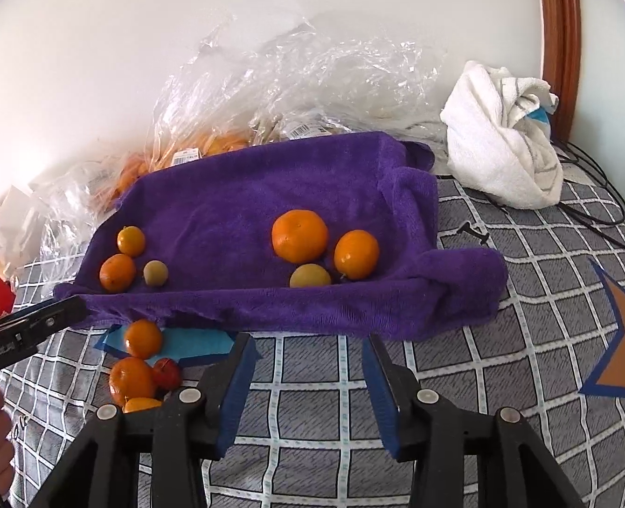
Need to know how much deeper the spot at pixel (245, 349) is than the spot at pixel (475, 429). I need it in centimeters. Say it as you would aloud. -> Four centimetres.
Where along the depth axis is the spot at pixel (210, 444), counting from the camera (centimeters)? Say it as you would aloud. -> Six centimetres.
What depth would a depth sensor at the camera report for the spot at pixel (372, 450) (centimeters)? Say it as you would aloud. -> Thirteen centimetres.
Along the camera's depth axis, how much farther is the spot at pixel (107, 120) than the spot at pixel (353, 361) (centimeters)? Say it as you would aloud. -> Twenty-three centimetres.
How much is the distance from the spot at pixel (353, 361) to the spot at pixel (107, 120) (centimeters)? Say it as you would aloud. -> Fifty-eight centimetres.
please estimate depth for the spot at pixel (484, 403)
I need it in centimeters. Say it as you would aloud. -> Thirteen centimetres.
